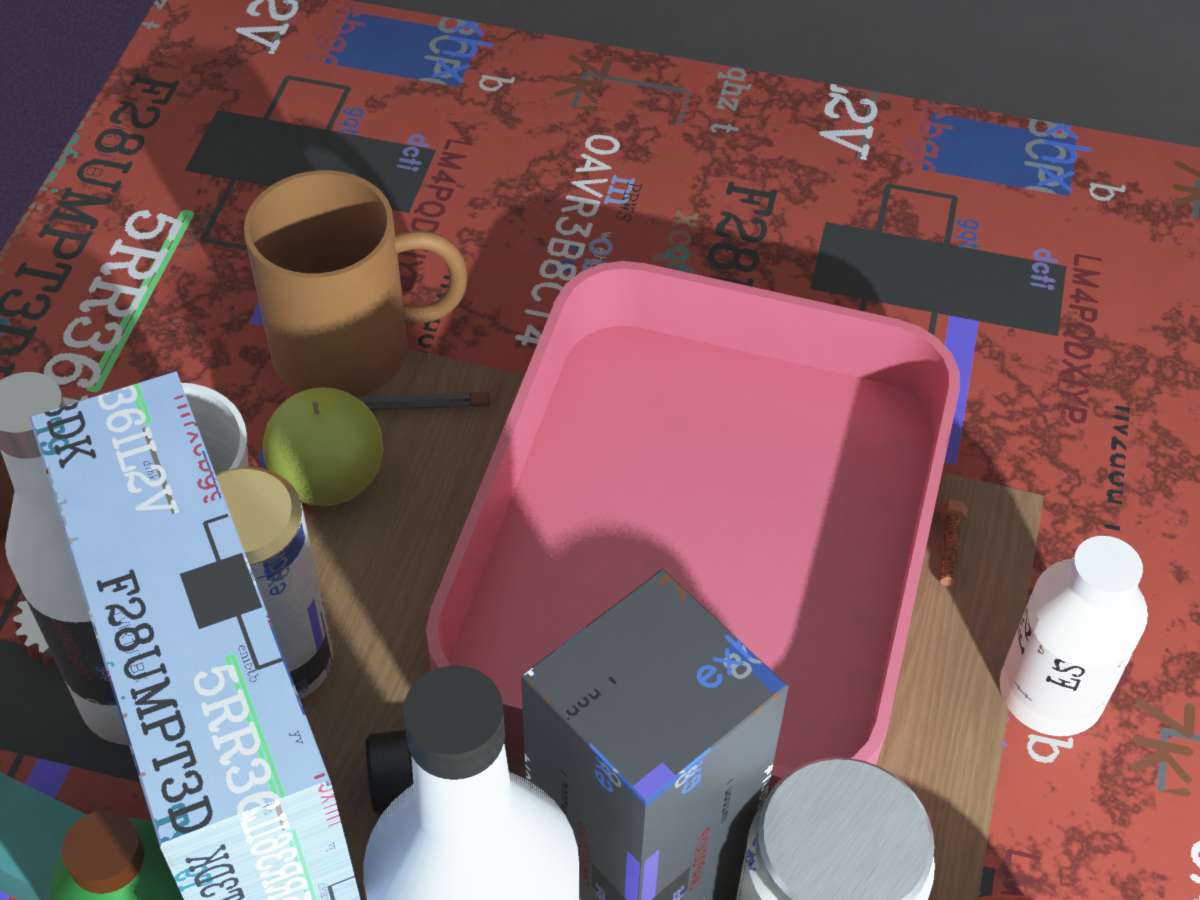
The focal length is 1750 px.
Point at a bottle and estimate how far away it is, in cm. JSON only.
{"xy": [112, 861], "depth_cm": 69.4}
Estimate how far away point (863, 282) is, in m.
1.035
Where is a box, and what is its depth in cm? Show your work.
Location: (192, 652)
Edges: (110, 683), (274, 633)
Size in the image = √((274 - 110)² + (683 - 633)²) = 171 px
True size ≈ 5.4 cm
Distance = focal length × true size / size in the image = 1750 × 5.4 / 171 = 55.3 cm
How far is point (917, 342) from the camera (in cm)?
94.7
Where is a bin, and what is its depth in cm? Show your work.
Location: (712, 491)
Edges: (479, 489), (918, 582)
Size in the image = √((918 - 479)² + (582 - 489)²) = 449 px
True size ≈ 22.2 cm
Distance = focal length × true size / size in the image = 1750 × 22.2 / 449 = 86.5 cm
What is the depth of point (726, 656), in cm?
65.2
